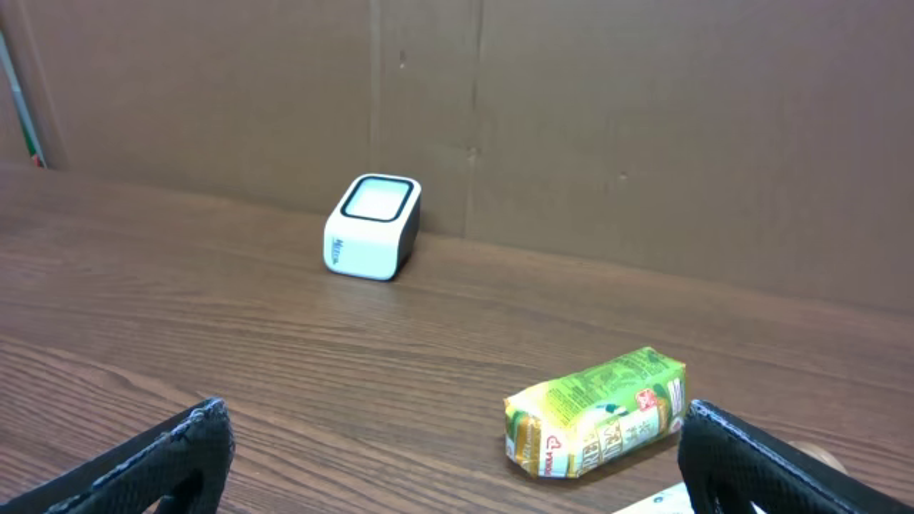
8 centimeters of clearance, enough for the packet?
yes

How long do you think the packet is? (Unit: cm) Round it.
Roughly 13 centimeters at its longest.

